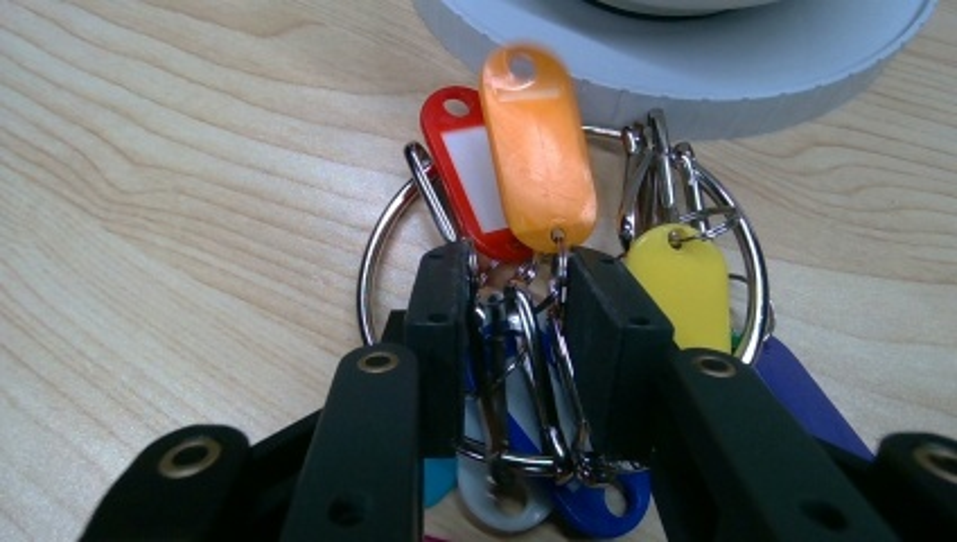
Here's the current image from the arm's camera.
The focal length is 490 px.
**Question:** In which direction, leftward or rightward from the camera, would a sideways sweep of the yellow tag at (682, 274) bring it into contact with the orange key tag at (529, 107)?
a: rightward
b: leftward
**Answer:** b

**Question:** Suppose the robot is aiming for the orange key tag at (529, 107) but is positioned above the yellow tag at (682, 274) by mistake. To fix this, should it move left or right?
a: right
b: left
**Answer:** b

